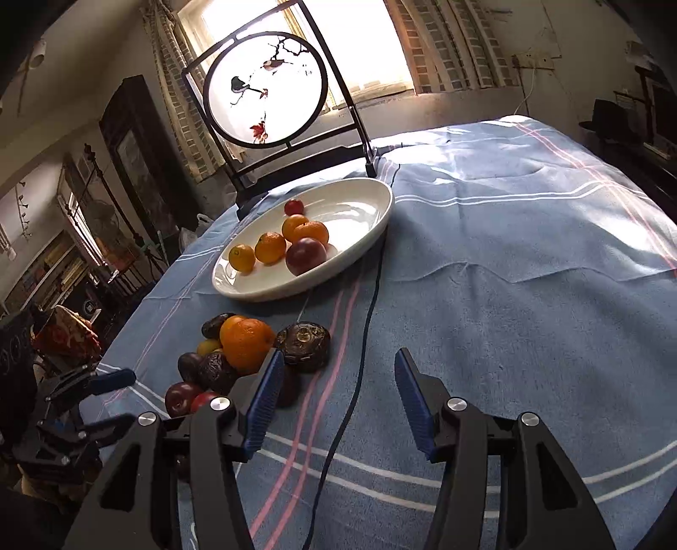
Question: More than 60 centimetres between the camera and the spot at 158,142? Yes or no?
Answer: yes

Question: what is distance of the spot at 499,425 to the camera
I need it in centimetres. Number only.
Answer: 6.7

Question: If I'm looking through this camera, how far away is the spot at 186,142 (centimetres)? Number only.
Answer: 102.7

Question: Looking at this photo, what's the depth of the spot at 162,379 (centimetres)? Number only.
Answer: 24.4

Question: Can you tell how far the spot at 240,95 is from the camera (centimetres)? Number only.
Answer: 44.6

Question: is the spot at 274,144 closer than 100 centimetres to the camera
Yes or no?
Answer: yes

